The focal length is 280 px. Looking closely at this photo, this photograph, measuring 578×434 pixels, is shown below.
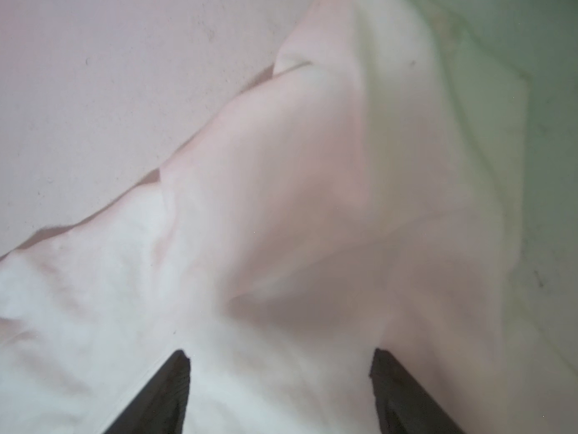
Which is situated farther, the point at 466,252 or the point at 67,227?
the point at 67,227

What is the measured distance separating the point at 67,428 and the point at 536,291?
242mm

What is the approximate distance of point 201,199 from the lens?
4.96 inches

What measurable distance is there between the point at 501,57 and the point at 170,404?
5.60 inches

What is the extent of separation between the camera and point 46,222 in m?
0.175

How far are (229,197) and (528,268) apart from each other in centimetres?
10.8

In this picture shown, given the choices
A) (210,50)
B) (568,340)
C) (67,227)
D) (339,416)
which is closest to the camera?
(568,340)

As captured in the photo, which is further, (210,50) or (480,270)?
(210,50)

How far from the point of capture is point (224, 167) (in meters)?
0.123

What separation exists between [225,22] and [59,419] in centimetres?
23.1

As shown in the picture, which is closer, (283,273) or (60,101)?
(283,273)

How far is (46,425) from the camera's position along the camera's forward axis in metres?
0.173

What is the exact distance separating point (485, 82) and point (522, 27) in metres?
0.018

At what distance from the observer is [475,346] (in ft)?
0.312

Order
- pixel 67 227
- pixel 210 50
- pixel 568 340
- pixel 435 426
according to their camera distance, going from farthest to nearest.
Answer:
1. pixel 67 227
2. pixel 210 50
3. pixel 568 340
4. pixel 435 426

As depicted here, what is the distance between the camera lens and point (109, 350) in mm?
150

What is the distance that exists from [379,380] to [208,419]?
0.085 m

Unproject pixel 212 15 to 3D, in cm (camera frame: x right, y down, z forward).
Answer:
(-3.7, -9.2, 13.2)

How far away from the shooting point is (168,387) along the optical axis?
0.077 m

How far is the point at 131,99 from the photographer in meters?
0.150

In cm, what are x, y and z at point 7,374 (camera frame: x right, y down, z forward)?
(-18.9, 9.9, 18.4)

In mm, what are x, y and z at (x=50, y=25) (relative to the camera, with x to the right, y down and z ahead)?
(-160, -121, 177)

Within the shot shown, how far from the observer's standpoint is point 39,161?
17.9cm
